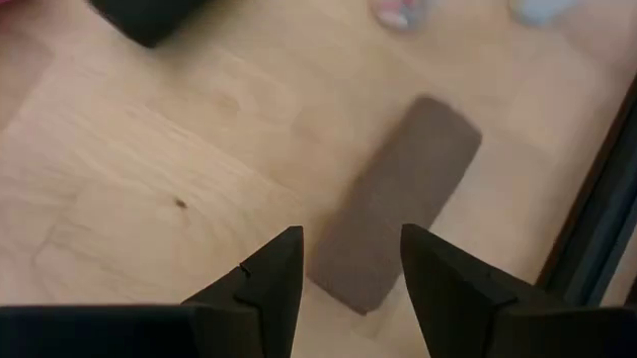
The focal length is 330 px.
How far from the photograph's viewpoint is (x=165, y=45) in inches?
6.86

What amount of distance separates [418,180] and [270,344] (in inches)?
4.43

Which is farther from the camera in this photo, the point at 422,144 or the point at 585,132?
the point at 585,132

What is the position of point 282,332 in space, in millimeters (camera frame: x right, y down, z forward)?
(-8, 35, 74)

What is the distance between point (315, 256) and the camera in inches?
6.50

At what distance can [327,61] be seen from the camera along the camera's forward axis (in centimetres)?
18.1

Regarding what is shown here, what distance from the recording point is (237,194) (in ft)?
0.559

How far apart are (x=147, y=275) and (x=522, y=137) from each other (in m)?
0.217

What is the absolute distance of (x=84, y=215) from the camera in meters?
0.163

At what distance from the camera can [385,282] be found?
16.0 centimetres

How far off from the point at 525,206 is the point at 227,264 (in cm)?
16.7

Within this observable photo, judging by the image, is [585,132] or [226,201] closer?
[226,201]

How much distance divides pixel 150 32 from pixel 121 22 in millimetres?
12

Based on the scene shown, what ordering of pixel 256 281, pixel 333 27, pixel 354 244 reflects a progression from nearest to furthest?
pixel 256 281 < pixel 354 244 < pixel 333 27

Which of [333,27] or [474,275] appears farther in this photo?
[333,27]

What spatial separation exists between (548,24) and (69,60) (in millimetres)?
270

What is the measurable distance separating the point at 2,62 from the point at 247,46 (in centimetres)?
12.1

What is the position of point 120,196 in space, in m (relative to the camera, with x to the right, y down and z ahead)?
(-0.100, 0.009, 0.165)

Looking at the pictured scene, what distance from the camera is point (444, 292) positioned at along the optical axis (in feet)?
0.250

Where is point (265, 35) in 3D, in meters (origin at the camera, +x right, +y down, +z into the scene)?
(-0.029, -0.078, 0.179)

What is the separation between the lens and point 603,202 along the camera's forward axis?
0.174m

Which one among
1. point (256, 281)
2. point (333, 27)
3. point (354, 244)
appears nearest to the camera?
point (256, 281)

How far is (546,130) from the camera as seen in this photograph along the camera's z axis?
0.624 ft
